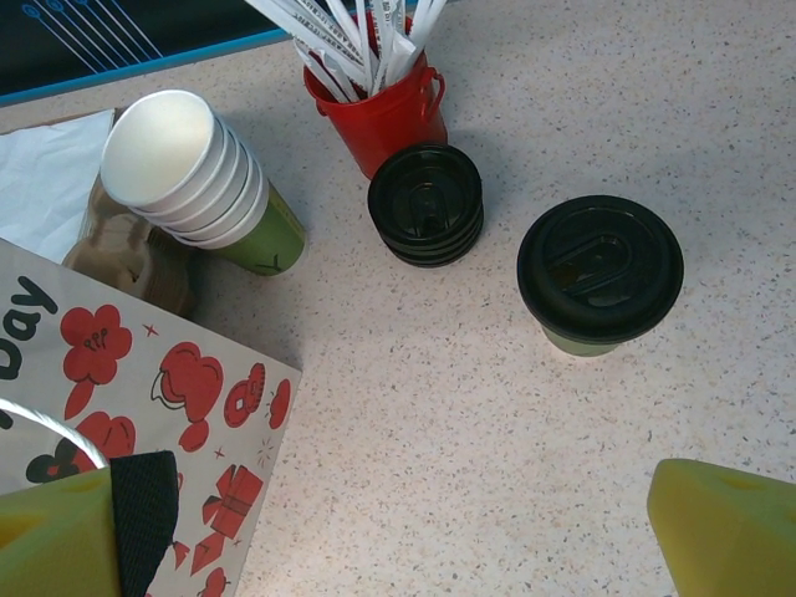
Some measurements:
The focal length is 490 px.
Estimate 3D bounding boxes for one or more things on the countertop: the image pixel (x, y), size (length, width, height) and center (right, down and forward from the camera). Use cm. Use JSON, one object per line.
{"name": "stack of paper cups", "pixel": [168, 158], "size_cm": [8.5, 8.4, 17.2], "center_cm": [-13.6, -7.2, 39.7]}
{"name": "stack of black lids", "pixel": [425, 202], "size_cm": [8.9, 8.7, 6.4], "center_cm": [2.9, -6.9, 40.6]}

